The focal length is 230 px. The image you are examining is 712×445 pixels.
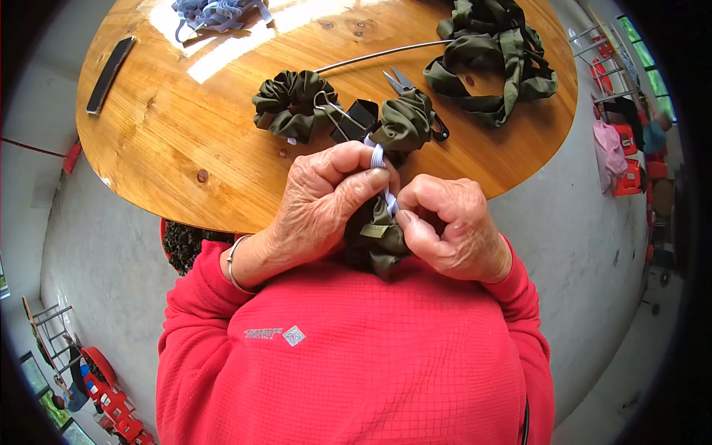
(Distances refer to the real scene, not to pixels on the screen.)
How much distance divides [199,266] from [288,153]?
0.505 ft

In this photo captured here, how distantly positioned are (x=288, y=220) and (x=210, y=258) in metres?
0.119

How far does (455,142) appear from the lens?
23.0cm

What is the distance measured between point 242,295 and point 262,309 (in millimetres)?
35

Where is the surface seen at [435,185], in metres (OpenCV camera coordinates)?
(0.063, -0.024, 0.142)

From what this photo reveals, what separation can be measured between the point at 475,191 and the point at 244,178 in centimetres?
21.7

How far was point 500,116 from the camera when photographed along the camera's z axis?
0.690 feet

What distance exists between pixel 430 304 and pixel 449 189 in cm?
10.0

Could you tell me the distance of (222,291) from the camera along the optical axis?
19.6 centimetres

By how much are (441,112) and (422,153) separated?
0.059m

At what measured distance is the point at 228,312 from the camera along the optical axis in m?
0.203

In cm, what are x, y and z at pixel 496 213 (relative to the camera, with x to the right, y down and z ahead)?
(79.1, -4.1, 96.2)

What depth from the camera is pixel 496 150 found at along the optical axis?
22.9cm

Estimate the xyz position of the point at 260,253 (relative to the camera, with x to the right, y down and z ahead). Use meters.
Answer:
(-0.066, 0.026, 0.177)

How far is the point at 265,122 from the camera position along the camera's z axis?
0.193m

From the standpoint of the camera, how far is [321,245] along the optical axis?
15.7cm

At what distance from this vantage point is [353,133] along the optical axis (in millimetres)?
208

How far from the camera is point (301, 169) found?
6.01 inches
